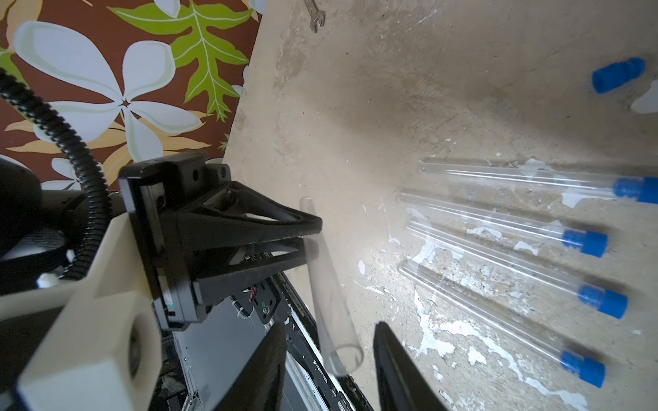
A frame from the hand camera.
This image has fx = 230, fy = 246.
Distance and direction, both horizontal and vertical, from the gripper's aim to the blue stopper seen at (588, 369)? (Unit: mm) 186 mm to the right, then 84 mm down
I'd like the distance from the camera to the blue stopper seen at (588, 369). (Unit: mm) around 165 mm
